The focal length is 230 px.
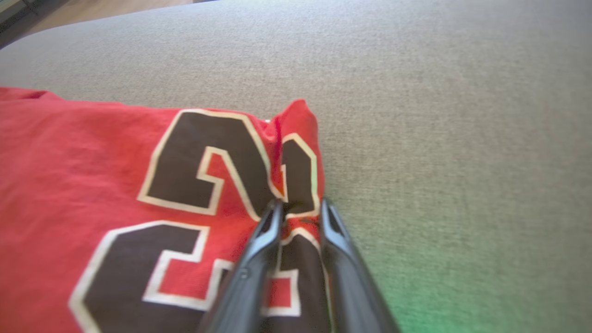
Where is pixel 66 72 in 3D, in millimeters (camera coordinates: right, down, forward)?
(-237, -116, 224)

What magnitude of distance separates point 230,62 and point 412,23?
13.5 centimetres

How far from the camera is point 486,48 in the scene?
0.447 feet

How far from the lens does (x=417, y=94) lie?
12.4 centimetres

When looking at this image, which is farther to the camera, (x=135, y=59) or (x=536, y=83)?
(x=135, y=59)

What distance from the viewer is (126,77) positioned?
192mm

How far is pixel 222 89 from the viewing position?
15.5cm

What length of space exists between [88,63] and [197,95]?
169 millimetres

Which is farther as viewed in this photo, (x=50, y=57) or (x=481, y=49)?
(x=50, y=57)

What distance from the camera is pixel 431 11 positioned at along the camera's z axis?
16.7cm

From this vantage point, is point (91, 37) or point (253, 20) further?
point (91, 37)

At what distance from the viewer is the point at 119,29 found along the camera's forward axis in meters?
0.26

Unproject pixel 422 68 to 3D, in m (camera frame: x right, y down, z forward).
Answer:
(0.075, -0.070, 0.135)

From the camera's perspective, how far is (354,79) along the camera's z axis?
0.452ft

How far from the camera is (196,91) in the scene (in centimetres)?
16.1

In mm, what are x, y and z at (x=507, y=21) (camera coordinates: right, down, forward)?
(146, -113, 148)

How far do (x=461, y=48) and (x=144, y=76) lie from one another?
0.23m

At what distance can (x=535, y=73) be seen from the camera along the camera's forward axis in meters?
0.12

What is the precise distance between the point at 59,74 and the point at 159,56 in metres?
0.13

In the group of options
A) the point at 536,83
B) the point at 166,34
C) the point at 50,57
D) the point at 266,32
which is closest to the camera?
the point at 536,83

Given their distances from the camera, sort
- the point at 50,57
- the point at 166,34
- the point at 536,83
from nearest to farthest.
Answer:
the point at 536,83 → the point at 166,34 → the point at 50,57

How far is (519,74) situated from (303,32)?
0.468 feet

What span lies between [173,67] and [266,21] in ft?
0.29
